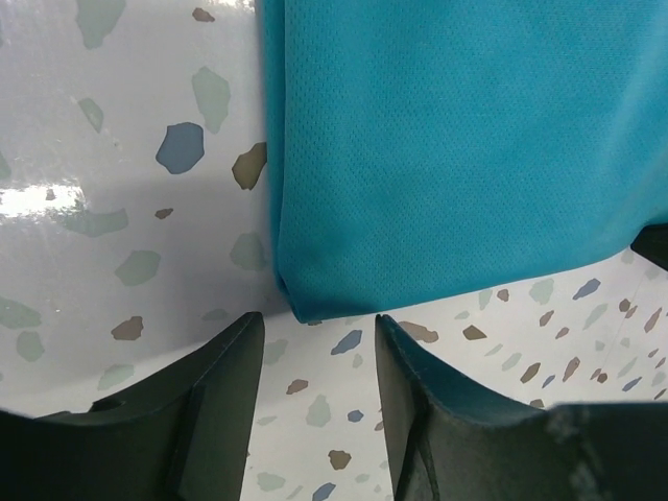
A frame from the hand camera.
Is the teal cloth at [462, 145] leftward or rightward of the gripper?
right

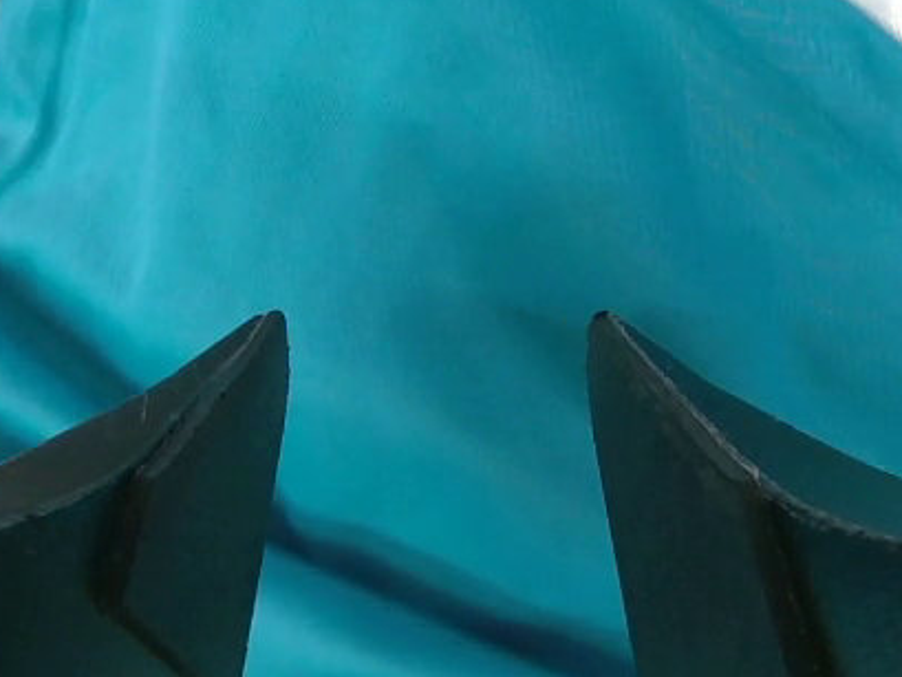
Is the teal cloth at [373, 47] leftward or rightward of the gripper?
left

